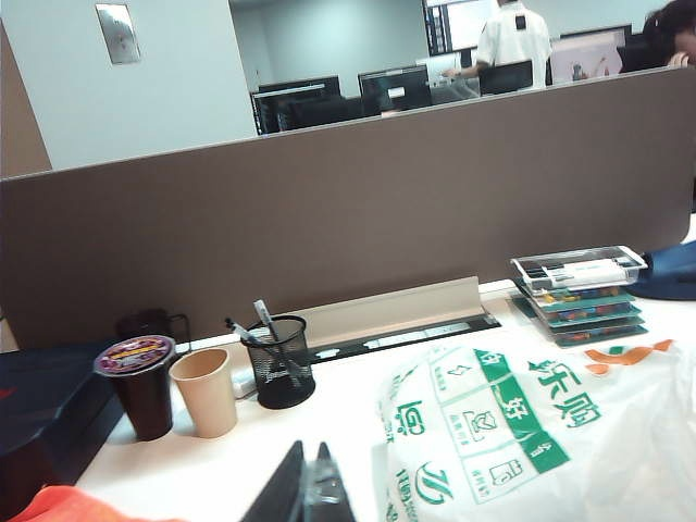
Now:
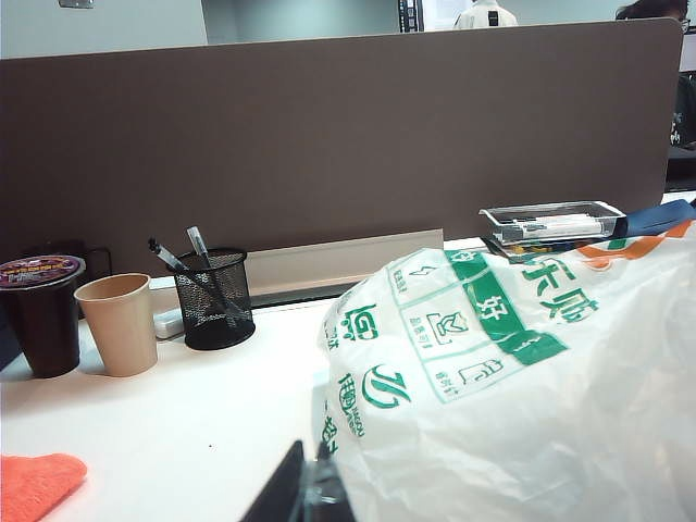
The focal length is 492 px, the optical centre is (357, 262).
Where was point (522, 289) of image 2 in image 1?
[539, 393]
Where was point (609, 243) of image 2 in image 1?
[610, 348]
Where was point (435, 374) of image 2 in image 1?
[471, 472]
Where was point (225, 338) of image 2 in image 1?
[292, 397]
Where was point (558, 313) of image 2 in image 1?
[568, 414]
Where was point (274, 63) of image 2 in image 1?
[318, 146]
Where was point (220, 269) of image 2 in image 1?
[285, 342]
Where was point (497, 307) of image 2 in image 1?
[519, 407]
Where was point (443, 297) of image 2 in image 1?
[475, 397]
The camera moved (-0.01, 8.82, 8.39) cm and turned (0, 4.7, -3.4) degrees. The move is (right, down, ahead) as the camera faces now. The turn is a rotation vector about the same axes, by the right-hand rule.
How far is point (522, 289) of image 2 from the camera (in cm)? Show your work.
Match in image 1: (539, 393)
Lens distortion: small
With the camera's turn undone = (539, 393) rotated by (0, -4.7, 3.4) degrees = (487, 399)
Parallax in y = 399 - 289 = 110 px
Pixels from centre = 399 - 262 = 137 px
Depth = (focal length * move down - pixels from centre * move ahead) / parallax = (492 * 8.82 - 137 * 8.39) / 110 = (4339.44 - 1149.43) / 110 = 3190.01 / 110 = 29.0 cm
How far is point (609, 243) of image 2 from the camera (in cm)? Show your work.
Match in image 1: (610, 348)
Lens distortion: small
With the camera's turn undone = (610, 348) rotated by (0, -4.7, 3.4) degrees = (556, 358)
Parallax in y = 358 - 243 = 115 px
Pixels from centre = 358 - 262 = 96 px
Depth = (focal length * move down - pixels from centre * move ahead) / parallax = (492 * 8.82 - 96 * 8.39) / 115 = (4339.44 - 805.44) / 115 = 3534 / 115 = 30.7 cm
